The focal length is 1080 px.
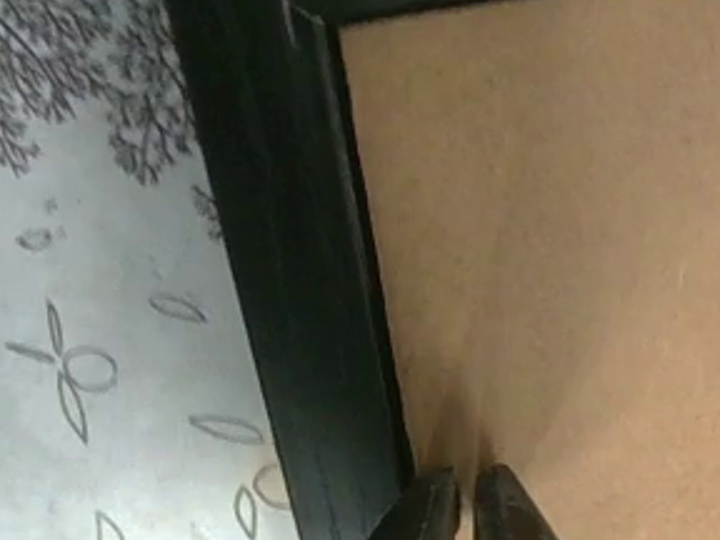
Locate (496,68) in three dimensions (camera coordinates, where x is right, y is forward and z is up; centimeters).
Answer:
(1.6, 12.4, 2.3)

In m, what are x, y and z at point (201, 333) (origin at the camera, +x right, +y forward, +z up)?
(-0.021, 0.146, -0.009)

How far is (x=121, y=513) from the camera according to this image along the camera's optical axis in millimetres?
158

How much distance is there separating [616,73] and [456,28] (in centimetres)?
2.0

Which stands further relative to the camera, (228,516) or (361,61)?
(228,516)

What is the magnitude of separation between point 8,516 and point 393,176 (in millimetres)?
76

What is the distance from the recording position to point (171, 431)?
0.152m

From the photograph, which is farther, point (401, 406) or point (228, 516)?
point (228, 516)

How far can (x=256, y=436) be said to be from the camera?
6.05 inches

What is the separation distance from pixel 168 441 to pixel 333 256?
0.044 metres

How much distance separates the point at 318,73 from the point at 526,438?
5.9 cm

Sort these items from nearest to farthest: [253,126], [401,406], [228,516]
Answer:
[253,126] < [401,406] < [228,516]

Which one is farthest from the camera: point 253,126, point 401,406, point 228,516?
point 228,516

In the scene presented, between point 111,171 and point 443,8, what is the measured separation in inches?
1.79

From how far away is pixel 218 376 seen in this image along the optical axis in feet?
0.488

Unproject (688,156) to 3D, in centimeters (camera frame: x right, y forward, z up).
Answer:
(4.0, 13.0, 1.4)

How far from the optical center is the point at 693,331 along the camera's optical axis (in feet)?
0.464

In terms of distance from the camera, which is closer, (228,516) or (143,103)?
(143,103)

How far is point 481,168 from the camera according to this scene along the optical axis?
12.9cm

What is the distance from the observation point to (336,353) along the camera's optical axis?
0.132 meters

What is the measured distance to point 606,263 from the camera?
13.6 centimetres

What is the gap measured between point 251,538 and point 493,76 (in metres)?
0.079

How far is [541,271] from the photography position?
5.33 inches
